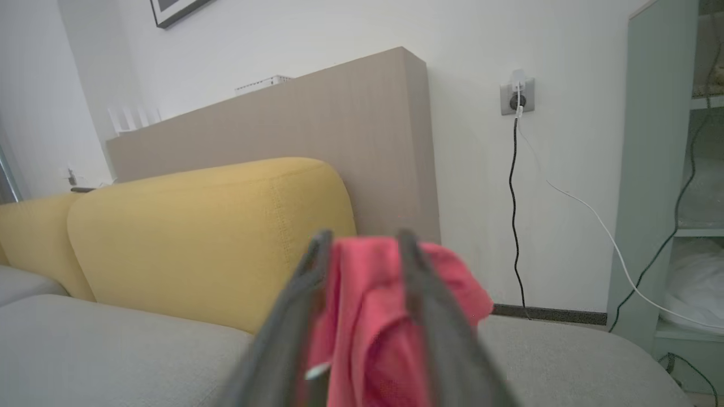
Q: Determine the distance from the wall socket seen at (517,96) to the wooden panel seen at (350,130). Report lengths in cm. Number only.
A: 51.8
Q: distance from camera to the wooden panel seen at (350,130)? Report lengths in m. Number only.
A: 0.748
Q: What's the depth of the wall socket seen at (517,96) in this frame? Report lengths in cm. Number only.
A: 81.4
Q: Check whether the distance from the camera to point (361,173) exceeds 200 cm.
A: no
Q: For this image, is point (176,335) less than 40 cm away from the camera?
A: no
